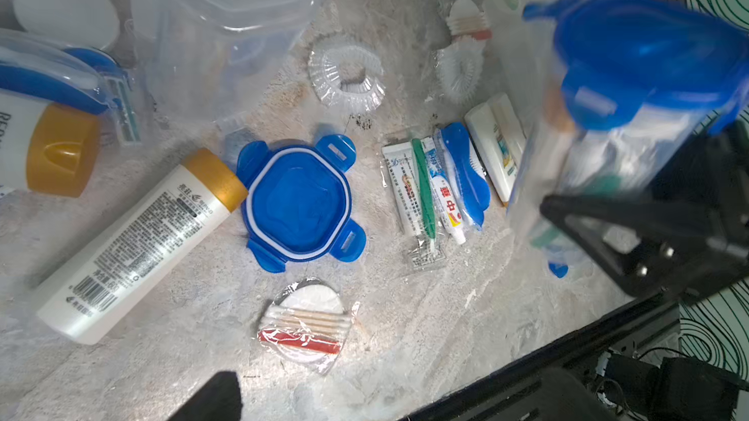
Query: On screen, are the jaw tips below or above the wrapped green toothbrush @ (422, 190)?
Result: below
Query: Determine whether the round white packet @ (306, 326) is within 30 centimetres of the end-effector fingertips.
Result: yes
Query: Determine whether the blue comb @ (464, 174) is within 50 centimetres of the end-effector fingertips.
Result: yes
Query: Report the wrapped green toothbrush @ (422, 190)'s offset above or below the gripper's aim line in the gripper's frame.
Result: 6.4 centimetres down
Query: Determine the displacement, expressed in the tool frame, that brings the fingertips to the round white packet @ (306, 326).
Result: 6.4 centimetres left; 12.3 centimetres down; 13.2 centimetres forward
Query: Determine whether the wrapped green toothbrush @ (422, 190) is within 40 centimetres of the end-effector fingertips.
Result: yes
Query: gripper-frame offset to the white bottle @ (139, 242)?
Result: 14.6 centimetres left; 2.9 centimetres down; 10.4 centimetres forward
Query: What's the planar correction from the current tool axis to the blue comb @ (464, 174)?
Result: 8.2 centimetres right; 6.5 centimetres down
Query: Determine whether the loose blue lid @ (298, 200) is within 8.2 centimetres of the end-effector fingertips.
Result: no
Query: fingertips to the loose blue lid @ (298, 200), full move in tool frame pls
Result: 7.1 centimetres left; 4.2 centimetres down; 17.7 centimetres forward
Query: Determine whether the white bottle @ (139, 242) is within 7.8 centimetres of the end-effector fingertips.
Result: no
